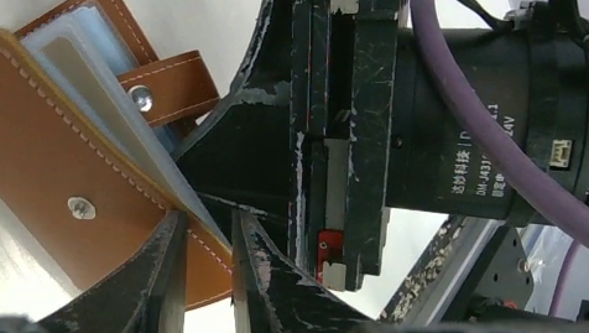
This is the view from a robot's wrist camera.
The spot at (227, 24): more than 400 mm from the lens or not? No.
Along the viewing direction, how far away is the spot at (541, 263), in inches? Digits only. 20
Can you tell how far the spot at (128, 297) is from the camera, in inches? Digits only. 3
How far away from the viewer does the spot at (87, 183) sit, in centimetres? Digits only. 14
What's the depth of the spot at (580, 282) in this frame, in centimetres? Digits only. 56
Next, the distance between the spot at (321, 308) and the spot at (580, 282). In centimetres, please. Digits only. 56
